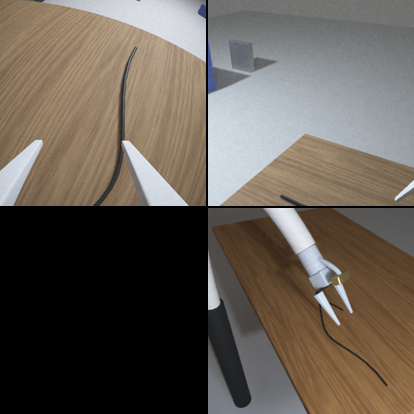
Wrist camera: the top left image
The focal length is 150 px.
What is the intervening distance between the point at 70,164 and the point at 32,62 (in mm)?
181

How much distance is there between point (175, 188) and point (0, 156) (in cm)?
24.8

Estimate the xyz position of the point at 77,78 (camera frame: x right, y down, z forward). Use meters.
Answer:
(-0.040, -0.039, 0.227)

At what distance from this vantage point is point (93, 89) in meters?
0.221

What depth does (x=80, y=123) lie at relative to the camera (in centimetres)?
19.5

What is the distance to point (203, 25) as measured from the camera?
1788 millimetres

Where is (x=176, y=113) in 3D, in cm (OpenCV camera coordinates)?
(12.2, 1.7, 22.2)

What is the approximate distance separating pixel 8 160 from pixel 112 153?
14.1 cm

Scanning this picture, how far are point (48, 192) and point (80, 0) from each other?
78.50 inches

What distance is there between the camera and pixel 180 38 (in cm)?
141.8

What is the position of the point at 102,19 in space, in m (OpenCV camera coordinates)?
(0.000, -0.198, 0.313)

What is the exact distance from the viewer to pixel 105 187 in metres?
0.162

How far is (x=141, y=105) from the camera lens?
0.720 feet

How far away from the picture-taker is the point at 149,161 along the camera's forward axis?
0.599ft

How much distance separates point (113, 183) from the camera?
16.0 centimetres

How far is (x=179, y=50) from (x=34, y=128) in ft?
1.113

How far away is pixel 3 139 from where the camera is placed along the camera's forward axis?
0.551 ft
